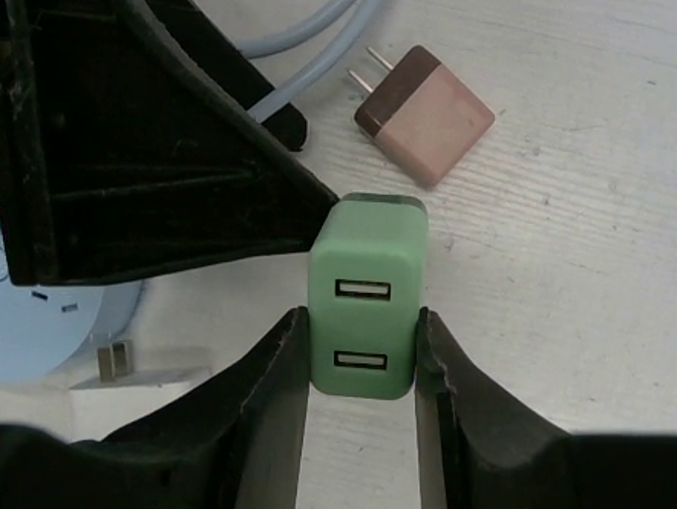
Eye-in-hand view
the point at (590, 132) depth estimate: 25.6 cm
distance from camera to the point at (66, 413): 29.2 cm
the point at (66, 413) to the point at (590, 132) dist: 27.3 cm
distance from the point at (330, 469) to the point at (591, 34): 22.8 cm
